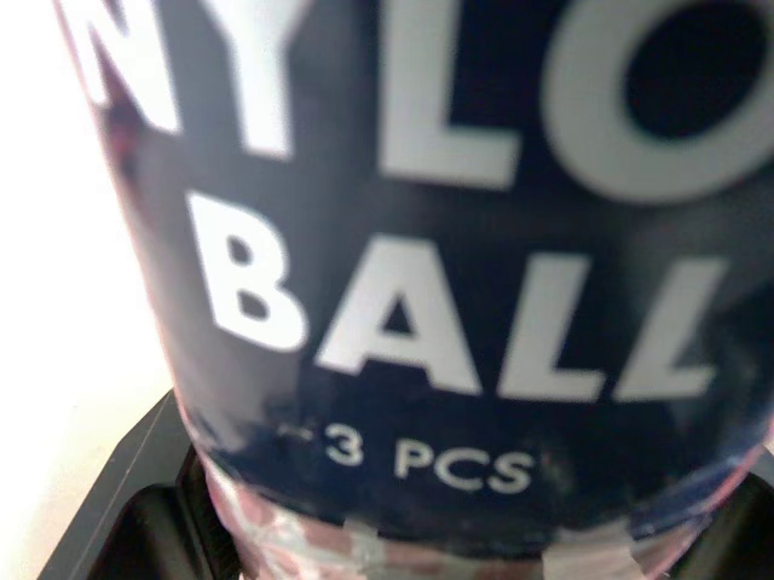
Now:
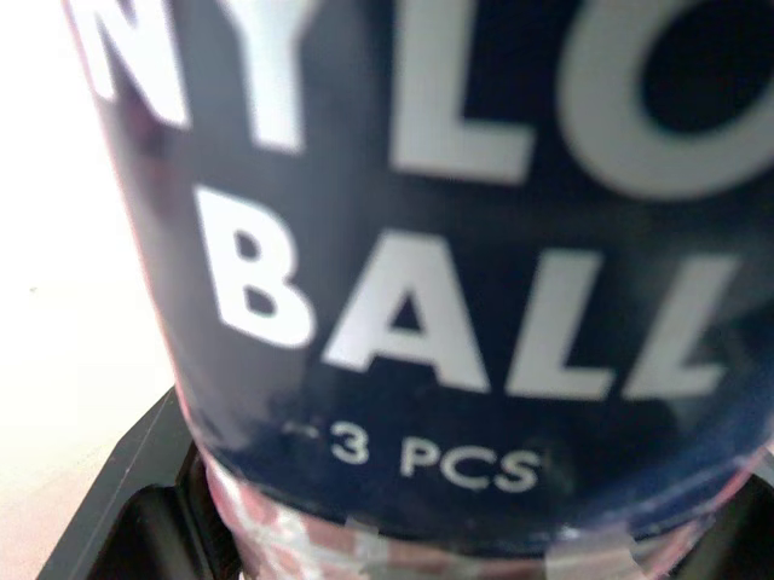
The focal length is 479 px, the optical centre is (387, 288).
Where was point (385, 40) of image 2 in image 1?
moved
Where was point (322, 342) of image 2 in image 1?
moved
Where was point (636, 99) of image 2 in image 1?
moved
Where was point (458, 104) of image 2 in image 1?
moved
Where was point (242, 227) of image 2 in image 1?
moved
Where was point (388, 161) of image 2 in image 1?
moved
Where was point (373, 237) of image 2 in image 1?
moved
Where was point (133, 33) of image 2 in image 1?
moved
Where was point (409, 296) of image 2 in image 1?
moved
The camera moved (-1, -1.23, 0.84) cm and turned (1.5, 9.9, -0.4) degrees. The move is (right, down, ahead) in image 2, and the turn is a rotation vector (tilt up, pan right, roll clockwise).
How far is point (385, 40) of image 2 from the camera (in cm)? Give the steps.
Match in image 1: it moved, so can't triangulate
Depth by eye: about 3.3 cm
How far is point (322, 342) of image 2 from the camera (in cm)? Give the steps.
Match in image 1: it moved, so can't triangulate
Depth by eye: about 4.6 cm
